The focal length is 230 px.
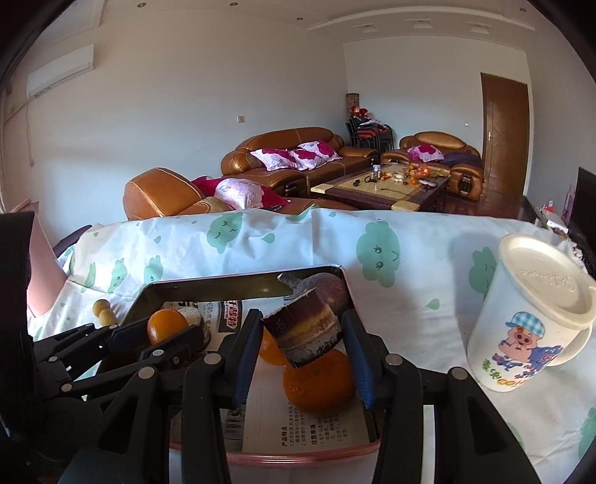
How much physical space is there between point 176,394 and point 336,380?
0.09m

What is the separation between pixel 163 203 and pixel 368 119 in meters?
3.68

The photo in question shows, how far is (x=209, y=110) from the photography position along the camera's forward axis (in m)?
2.06

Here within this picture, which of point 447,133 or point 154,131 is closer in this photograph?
point 154,131

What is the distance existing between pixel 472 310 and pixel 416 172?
189.3 centimetres

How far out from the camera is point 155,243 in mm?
276

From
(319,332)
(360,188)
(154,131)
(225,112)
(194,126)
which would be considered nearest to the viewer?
(319,332)

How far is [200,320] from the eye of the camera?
0.574ft

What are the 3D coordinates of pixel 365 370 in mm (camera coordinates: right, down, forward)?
(23, 41, 72)

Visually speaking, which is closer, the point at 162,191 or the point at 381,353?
the point at 381,353

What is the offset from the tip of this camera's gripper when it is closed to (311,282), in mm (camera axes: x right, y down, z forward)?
(7, -17, 44)

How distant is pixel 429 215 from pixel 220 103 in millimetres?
2805

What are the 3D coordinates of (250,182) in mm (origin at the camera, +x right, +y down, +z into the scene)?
(-325, -483, 1409)

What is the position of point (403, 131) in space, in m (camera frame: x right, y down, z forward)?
(1.846, -2.235, 3.362)

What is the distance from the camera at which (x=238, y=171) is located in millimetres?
2275

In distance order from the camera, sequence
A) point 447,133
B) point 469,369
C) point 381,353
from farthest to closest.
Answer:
point 447,133
point 469,369
point 381,353

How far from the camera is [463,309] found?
0.17 metres

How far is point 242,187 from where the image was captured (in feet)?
4.25

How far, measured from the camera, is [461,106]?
2.44m

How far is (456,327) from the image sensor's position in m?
0.17

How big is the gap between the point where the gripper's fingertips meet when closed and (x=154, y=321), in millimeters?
109

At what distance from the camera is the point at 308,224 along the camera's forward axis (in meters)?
0.24

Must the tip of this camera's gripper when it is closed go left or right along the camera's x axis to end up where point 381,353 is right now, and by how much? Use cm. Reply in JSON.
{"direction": "right", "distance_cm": 2.9}

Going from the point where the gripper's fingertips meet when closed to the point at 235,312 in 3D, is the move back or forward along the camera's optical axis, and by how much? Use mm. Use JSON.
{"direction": "forward", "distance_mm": 85}

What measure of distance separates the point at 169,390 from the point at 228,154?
2.77 m

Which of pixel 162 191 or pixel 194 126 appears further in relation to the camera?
pixel 194 126

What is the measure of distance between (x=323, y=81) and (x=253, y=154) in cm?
223.9
